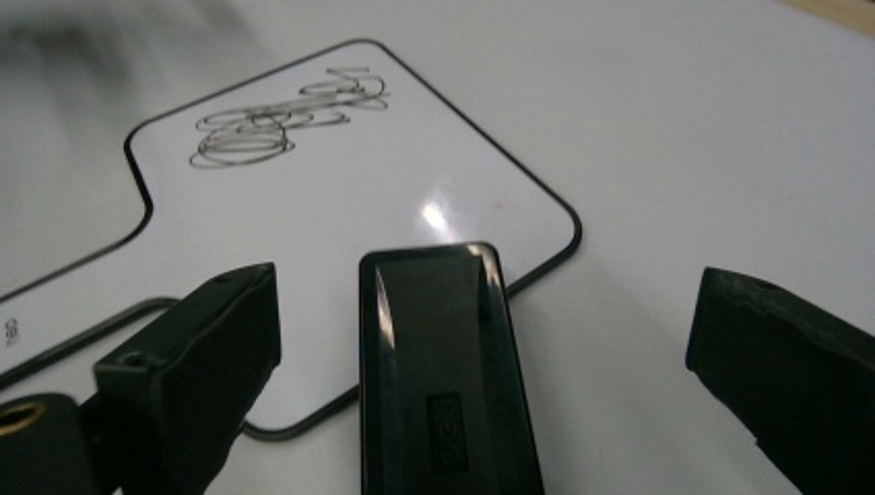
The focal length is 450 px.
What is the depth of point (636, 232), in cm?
19.7
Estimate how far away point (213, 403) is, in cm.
6.7
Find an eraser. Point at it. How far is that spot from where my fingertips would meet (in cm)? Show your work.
Where the fingertips would meet: at (472, 273), depth ≈ 11.2 cm
Eraser: at (444, 376), depth ≈ 13.4 cm
Forward = object depth − fingertip depth = 13.4 − 11.2 = 2.2 cm
Right of the fingertips ≈ -0.6 cm
Down from the fingertips ≈ 3.2 cm
Total distance = √(forward² + right² + down²) = √(2.2² + (-0.6)² + 3.2²) = 3.9 cm
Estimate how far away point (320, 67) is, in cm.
27.8
